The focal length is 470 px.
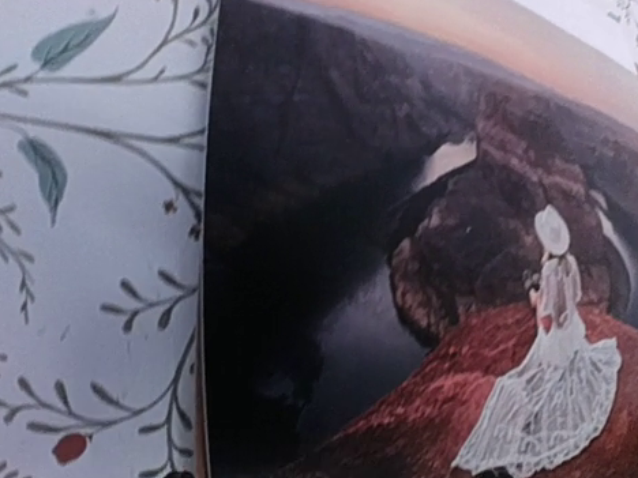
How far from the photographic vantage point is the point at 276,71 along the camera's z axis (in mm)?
151

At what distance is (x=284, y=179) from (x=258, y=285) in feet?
0.11

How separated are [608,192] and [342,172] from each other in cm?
16.6

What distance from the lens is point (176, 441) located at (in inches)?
4.64

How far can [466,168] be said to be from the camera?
177mm

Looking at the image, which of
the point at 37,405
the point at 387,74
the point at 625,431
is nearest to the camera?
the point at 37,405

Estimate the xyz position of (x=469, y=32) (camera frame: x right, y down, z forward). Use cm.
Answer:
(7.1, -9.9, 19.9)

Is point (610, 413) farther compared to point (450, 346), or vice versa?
point (610, 413)

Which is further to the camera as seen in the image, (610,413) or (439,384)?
(610,413)

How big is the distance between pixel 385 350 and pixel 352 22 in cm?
12.4

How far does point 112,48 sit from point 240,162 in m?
0.06

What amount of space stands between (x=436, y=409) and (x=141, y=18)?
168mm

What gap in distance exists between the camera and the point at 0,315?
0.10 m

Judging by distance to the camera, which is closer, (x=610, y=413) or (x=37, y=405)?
(x=37, y=405)

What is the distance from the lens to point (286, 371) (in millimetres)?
131

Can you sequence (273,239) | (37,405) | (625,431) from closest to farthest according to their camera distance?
(37,405) → (273,239) → (625,431)

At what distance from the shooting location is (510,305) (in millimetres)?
172

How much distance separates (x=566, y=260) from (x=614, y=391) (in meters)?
0.08

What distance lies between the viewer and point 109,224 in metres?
0.12

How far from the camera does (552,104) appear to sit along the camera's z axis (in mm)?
215

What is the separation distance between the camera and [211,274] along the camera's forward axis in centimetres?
12.9

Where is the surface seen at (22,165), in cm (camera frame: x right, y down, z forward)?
(-8.6, -2.2, 11.5)

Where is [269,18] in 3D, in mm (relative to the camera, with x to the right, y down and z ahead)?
(-18, -80, 155)
